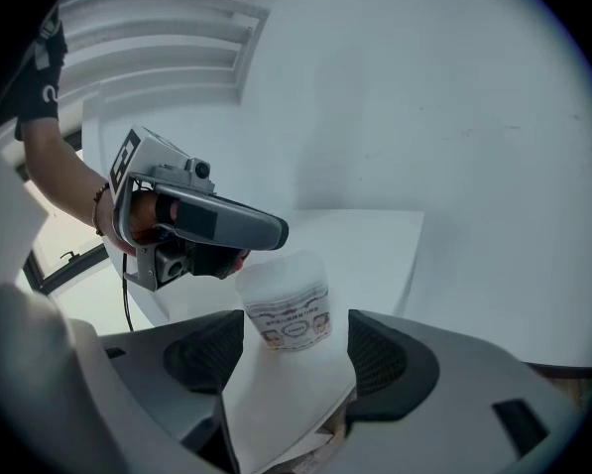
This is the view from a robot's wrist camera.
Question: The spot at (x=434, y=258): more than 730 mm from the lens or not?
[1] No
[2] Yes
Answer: [1]

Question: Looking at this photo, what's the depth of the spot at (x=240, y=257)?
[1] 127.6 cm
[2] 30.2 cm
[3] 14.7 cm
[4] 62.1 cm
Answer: [3]

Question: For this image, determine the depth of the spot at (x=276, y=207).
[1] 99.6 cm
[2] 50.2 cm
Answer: [1]

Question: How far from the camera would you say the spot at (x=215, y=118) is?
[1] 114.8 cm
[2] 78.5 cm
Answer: [2]

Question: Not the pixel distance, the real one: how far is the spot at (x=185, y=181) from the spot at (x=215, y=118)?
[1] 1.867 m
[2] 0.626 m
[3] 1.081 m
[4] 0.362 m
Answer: [3]

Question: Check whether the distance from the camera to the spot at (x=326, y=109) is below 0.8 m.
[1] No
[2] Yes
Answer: [2]

